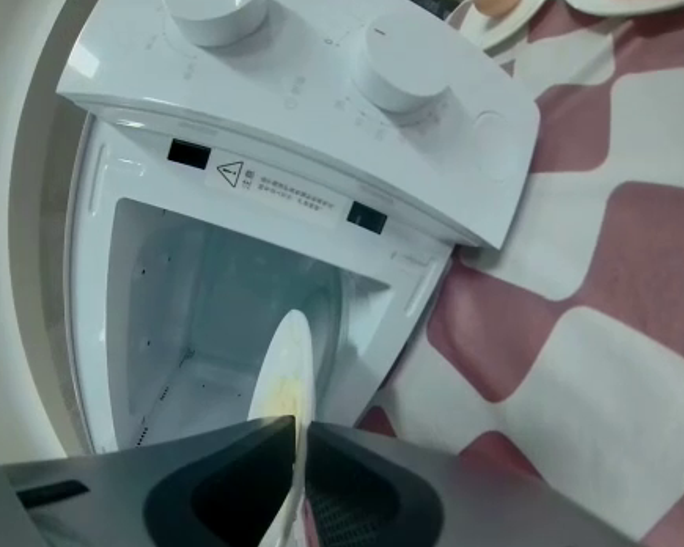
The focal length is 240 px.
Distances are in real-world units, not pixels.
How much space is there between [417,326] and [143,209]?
21.8 cm

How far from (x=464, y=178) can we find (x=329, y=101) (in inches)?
2.58

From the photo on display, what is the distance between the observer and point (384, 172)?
0.305 feet

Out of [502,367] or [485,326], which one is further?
[485,326]

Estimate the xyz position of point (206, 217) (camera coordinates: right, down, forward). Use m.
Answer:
(-0.069, -0.031, 0.110)

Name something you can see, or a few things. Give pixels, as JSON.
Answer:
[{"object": "microwave", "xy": [305, 68]}, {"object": "plate", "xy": [285, 367]}]

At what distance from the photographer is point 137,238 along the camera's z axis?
12.6 centimetres

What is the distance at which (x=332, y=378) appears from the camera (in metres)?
0.18

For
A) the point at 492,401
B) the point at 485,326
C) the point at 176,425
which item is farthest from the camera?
the point at 176,425

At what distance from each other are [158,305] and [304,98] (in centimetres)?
30.0

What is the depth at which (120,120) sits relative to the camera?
3.06 inches

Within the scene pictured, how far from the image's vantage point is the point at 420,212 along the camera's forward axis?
0.373ft

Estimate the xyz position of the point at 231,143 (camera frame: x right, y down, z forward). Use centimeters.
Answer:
(-4.8, -6.1, 9.5)

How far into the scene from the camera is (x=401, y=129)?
8.9 cm

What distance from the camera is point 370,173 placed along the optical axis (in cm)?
9.2

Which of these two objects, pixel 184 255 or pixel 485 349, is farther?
pixel 184 255

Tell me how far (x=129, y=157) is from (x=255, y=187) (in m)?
0.07

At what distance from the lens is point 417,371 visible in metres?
0.17
